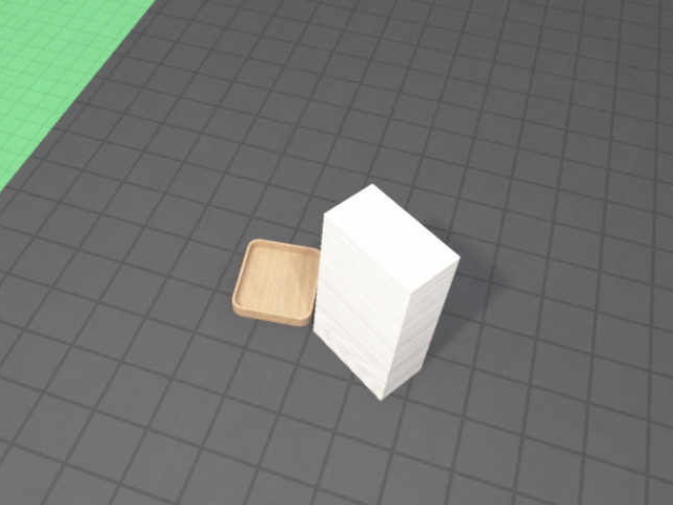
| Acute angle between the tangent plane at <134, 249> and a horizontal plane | 0° |
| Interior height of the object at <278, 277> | 0.008 m |
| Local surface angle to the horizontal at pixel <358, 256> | 90° |
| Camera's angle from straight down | 38° |
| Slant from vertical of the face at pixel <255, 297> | 90° |
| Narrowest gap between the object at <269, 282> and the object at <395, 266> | 0.007 m |
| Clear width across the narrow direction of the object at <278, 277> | 0.056 m |
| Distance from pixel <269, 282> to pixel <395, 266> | 0.167 m |
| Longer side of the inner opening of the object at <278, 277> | 0.063 m |
